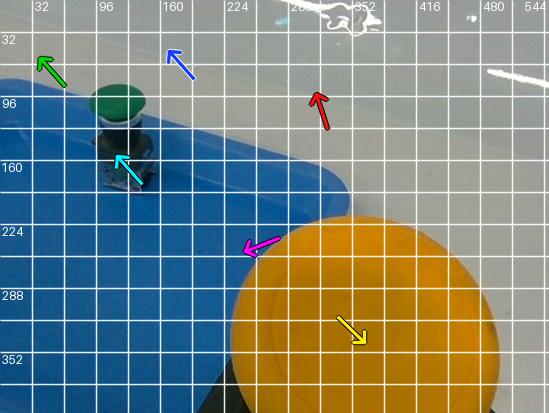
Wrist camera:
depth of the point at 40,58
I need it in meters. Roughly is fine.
0.56 m

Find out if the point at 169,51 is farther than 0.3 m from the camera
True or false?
true

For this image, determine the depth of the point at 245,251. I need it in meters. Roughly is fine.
0.39 m

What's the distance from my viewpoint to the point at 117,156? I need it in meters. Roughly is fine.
0.40 m

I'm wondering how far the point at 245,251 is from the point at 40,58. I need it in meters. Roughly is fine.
0.33 m

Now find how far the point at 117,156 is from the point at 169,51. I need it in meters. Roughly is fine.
0.23 m

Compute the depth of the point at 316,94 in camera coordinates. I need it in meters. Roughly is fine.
0.55 m

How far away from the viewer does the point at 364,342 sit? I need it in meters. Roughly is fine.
0.07 m

